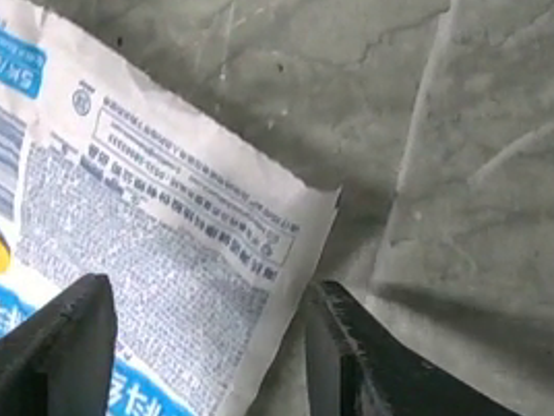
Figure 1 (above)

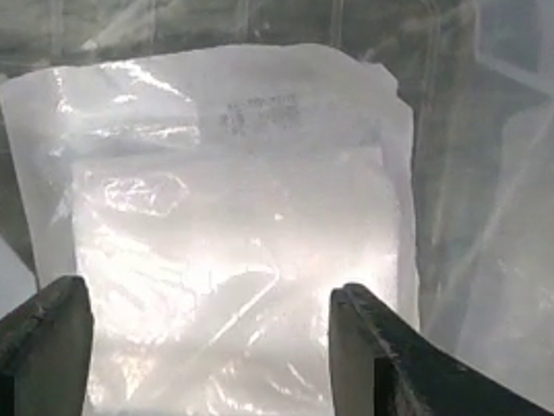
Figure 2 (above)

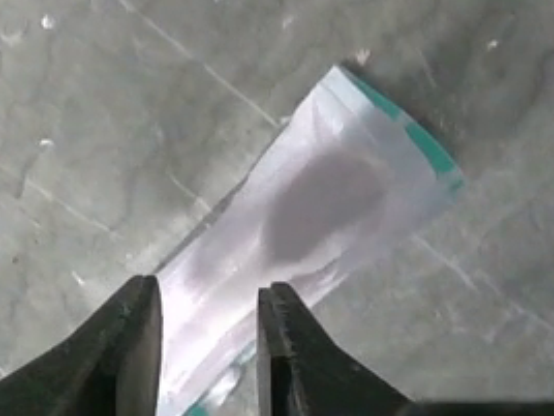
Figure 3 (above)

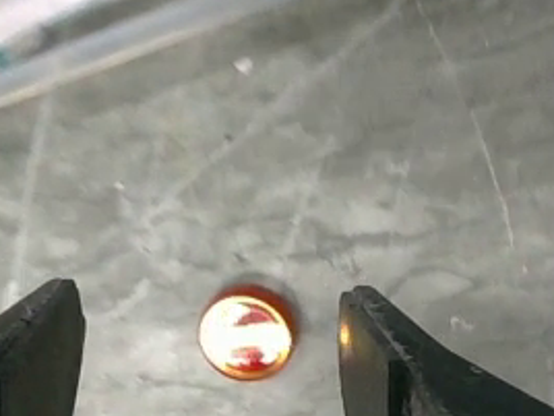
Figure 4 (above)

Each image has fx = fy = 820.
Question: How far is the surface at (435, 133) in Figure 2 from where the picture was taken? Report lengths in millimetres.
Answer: The depth is 200 mm.

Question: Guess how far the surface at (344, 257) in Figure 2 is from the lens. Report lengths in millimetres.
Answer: Around 192 mm.

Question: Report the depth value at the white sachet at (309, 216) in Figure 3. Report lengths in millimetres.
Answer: Close to 157 mm.

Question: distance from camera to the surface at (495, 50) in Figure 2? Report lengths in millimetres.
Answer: 194 mm from the camera.

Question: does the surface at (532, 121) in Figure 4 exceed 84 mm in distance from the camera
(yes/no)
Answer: yes

